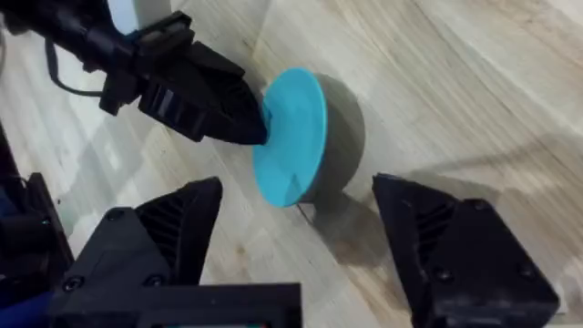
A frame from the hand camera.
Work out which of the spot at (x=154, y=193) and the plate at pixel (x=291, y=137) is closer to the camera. the plate at pixel (x=291, y=137)
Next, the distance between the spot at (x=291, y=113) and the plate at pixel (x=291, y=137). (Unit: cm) 2.1 cm
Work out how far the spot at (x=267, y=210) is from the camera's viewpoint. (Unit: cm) 31.9 cm
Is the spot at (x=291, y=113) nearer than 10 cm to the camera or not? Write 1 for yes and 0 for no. 0
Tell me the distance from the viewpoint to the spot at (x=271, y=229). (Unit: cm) 31.7 cm
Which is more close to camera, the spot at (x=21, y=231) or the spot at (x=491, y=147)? the spot at (x=491, y=147)
